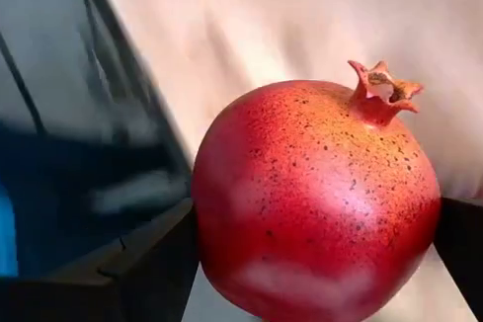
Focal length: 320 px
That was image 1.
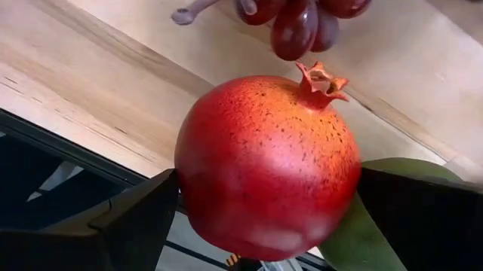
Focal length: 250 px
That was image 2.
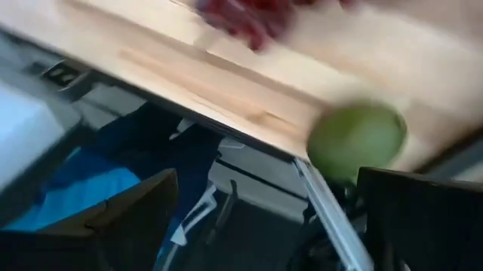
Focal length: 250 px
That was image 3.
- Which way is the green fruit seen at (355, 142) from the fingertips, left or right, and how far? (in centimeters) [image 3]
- 7.6 cm right
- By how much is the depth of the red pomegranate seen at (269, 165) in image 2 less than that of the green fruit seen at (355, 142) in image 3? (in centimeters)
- 11.4 cm
